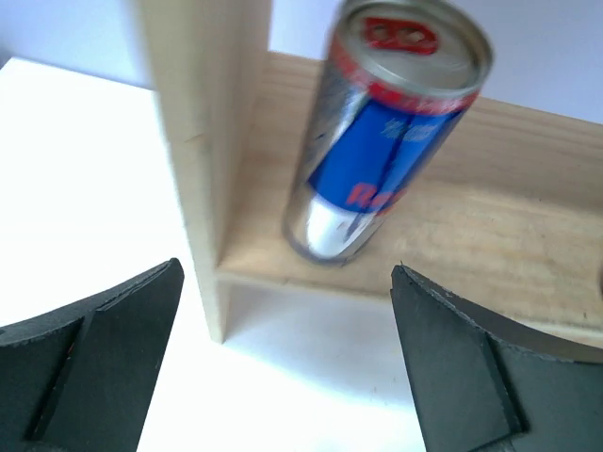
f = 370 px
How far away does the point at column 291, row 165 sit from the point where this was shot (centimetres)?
Depth: 25.6 cm.
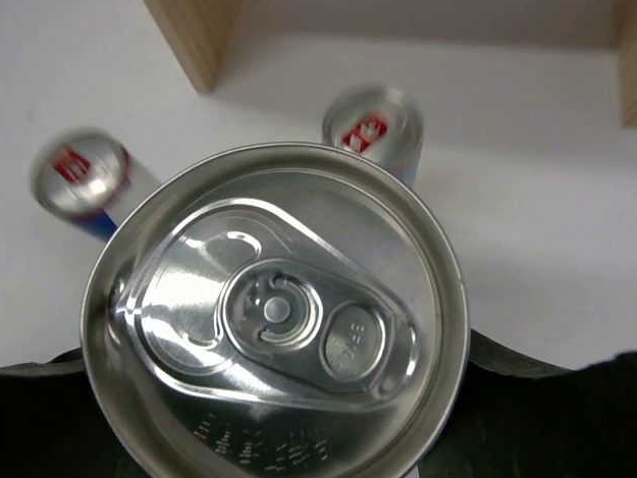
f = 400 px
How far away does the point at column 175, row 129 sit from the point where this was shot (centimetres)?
Depth: 38.0 cm.
